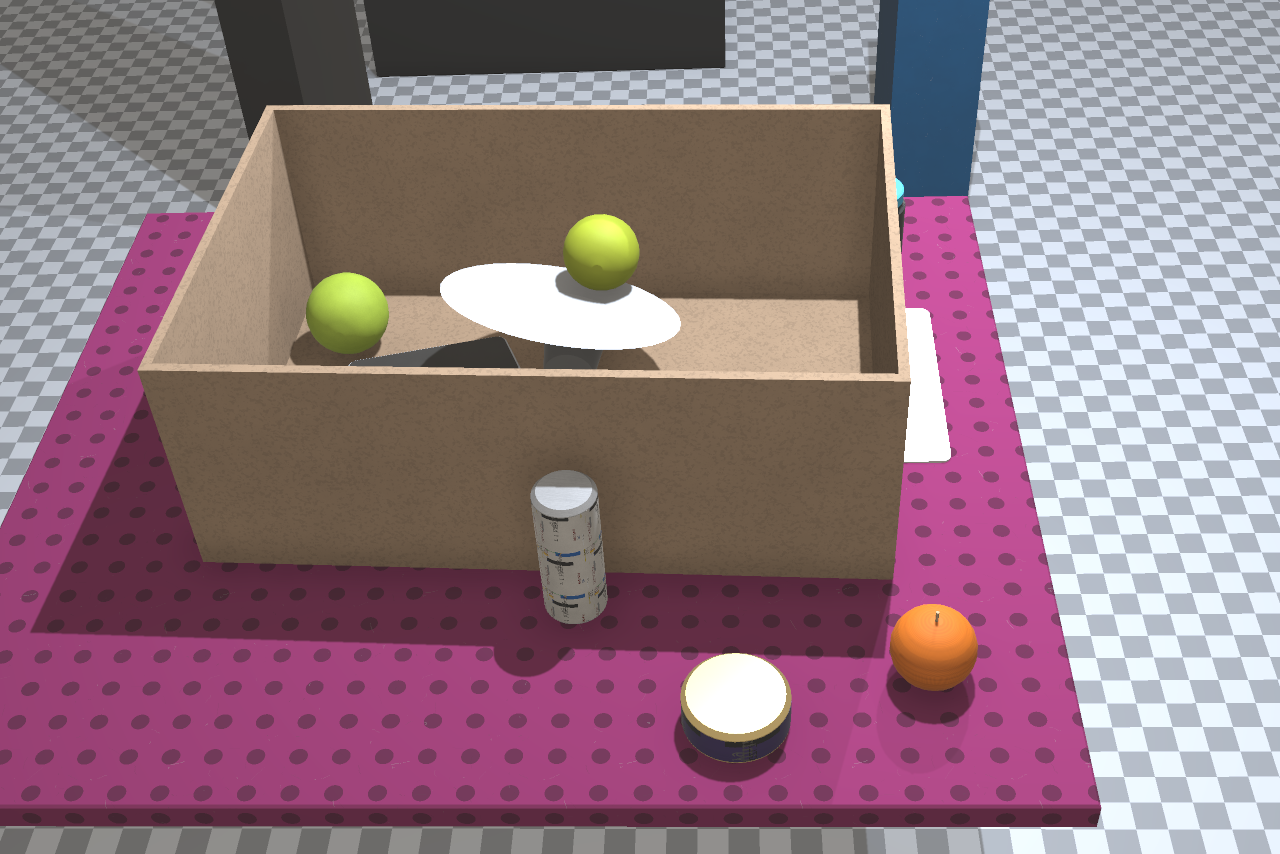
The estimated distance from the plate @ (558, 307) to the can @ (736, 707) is 0.46 metres.
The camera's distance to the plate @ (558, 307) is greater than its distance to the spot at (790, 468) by 0.23 metres.
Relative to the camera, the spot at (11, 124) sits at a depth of 3.22 metres.
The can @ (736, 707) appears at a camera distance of 1.18 metres.
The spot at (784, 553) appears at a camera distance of 1.31 metres.
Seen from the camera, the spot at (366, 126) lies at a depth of 1.52 metres.
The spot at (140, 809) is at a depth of 1.19 metres.
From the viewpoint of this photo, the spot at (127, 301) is 1.66 metres away.
